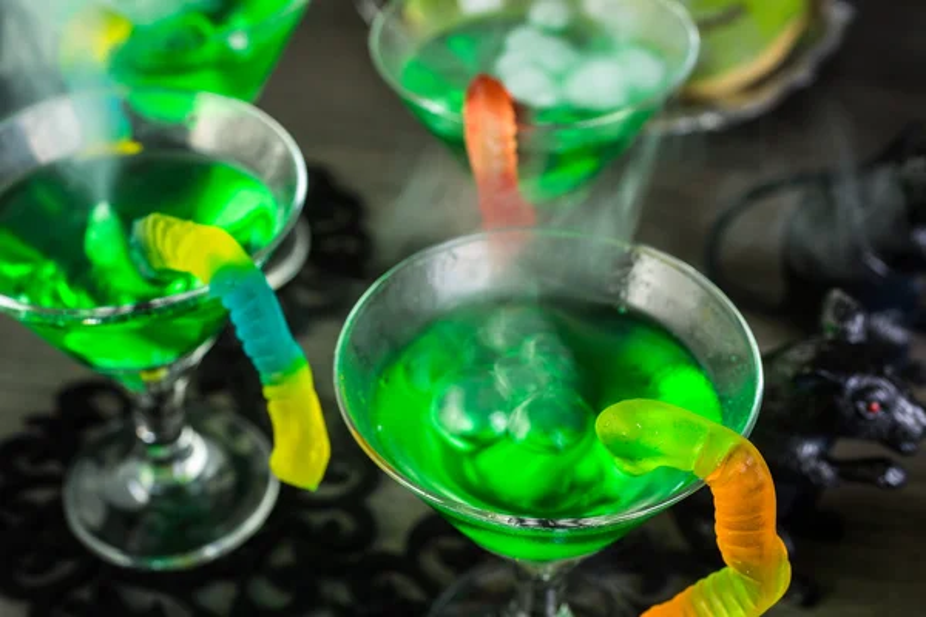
the orange gummy worm @ (494, 155) width	1.3 centimeters
the gummy worm @ (253, 335) physical width	1.2 centimeters
the glass base @ (172, 494) width across	6.5 centimeters
Euclidean the glass rim @ (513, 519)–the glass base @ (172, 494)	17.9 centimeters
object length the glass rim @ (513, 519)	9.8 centimeters
the glass rim @ (513, 519) z-depth	40.5 centimeters
